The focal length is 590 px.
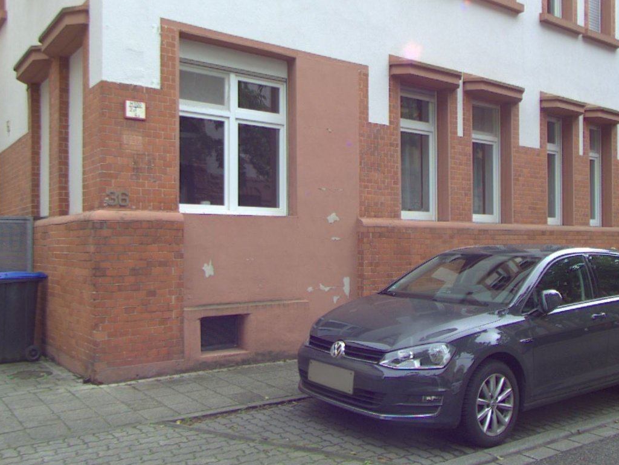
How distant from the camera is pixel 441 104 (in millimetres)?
9451

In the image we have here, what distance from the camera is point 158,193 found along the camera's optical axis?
640cm

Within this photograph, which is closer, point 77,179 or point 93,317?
point 93,317

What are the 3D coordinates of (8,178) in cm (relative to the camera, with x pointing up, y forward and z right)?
(86, 947, -499)

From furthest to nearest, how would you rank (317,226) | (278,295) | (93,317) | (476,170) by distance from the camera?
(476,170), (317,226), (278,295), (93,317)

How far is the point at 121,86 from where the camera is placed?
615 centimetres

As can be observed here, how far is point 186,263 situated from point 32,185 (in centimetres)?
345

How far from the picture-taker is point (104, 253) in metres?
5.91

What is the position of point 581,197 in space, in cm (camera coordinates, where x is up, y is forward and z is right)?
(64, 1182, 515)

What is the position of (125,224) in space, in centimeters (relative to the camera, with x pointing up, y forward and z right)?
(8, 605, -192)

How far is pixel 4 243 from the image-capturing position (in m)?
7.73

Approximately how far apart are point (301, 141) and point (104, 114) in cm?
259

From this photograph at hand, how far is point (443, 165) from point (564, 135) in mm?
3647

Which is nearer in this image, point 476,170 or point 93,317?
point 93,317

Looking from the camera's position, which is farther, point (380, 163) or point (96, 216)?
point (380, 163)

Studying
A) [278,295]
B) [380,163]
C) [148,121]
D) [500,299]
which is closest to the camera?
[500,299]

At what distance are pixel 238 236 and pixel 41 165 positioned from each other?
334 centimetres

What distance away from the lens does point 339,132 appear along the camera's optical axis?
803 centimetres

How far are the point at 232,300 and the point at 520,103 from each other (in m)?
6.61

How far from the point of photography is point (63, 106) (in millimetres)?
7353

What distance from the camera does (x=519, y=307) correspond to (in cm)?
490

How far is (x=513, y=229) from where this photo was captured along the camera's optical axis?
10263 mm

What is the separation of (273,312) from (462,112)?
184 inches
